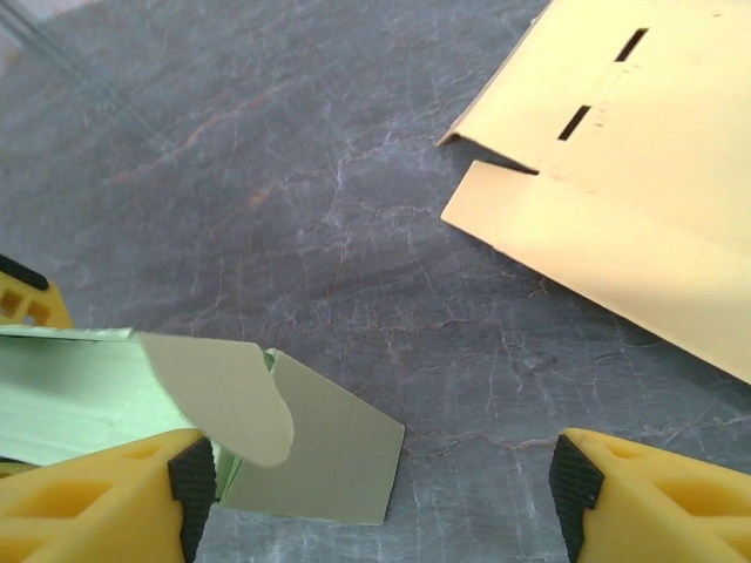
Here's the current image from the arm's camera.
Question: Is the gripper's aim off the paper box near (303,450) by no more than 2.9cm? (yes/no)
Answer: No

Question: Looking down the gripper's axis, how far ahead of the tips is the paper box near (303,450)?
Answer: 31mm

